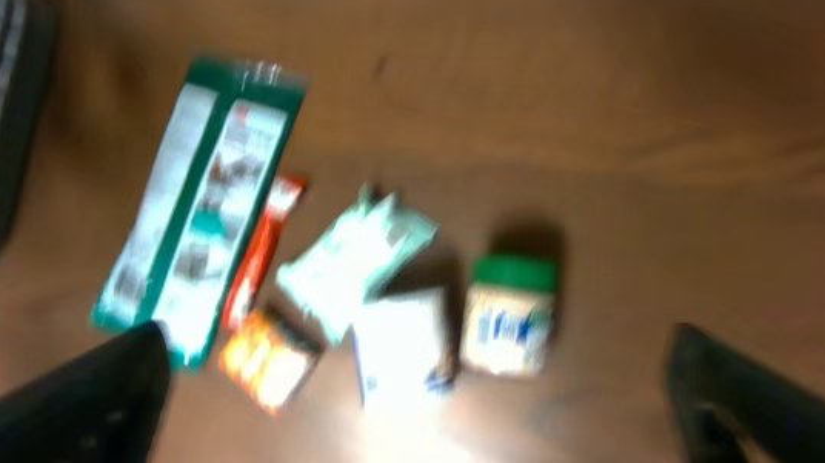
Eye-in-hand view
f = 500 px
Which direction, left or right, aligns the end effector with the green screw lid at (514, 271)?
Right.
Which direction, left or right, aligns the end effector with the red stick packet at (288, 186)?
Left.
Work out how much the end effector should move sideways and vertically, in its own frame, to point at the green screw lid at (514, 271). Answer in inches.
2.9 in right, 5.6 in down.
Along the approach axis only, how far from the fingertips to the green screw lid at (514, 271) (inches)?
9.4 in.
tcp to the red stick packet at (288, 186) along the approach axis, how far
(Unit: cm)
36.9 cm.
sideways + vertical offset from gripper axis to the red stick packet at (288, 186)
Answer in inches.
4.9 in left, 5.3 in down.
